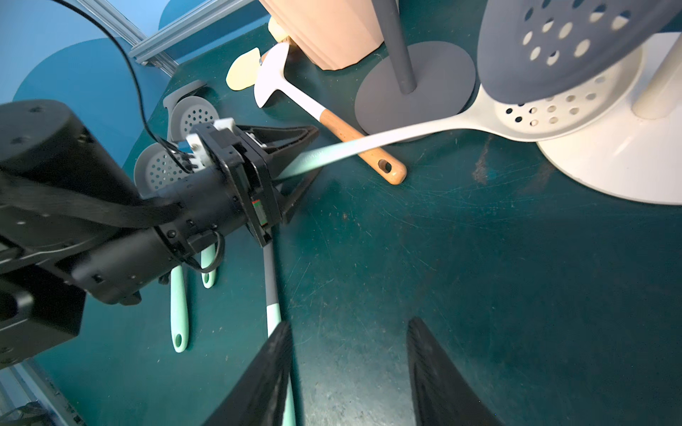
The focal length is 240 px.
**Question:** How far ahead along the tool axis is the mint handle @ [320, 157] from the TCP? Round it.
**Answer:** 0.16 meters

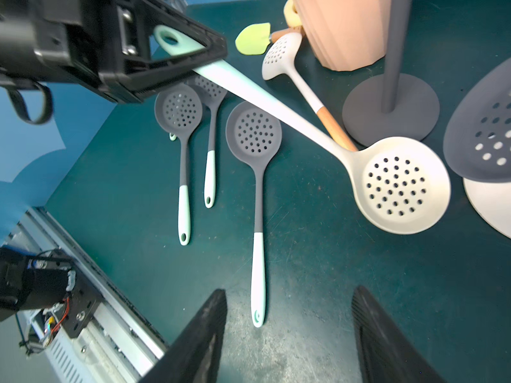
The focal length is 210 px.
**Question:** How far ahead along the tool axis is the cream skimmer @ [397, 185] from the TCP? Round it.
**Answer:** 0.17 meters

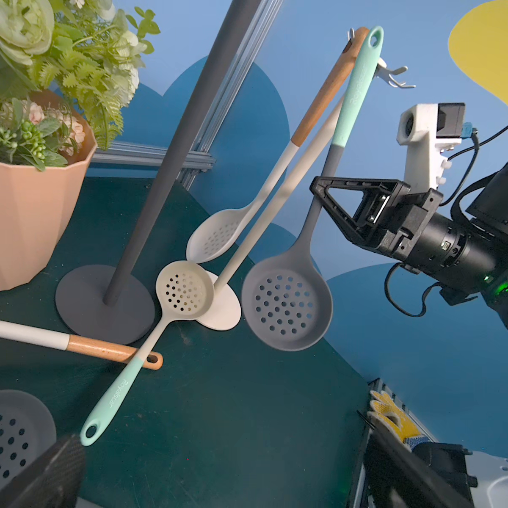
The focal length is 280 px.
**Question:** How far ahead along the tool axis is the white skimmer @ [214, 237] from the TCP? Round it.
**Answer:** 0.34 meters

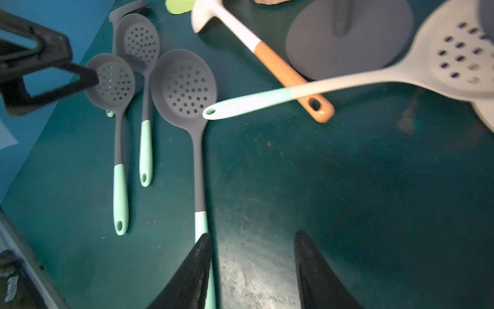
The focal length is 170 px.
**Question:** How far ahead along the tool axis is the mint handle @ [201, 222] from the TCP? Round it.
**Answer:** 0.08 meters

